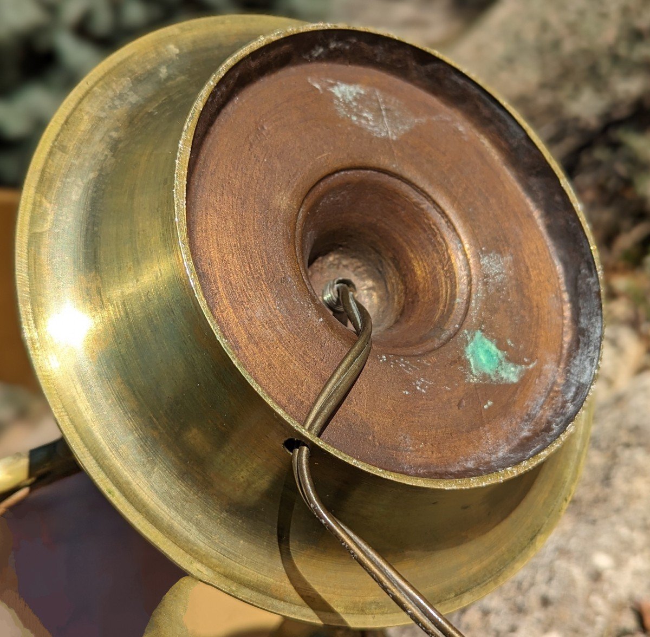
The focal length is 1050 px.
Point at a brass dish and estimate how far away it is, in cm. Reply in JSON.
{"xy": [203, 394], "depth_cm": 20.6}
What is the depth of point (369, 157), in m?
0.235
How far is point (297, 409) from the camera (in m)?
0.207
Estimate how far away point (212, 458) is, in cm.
20.9
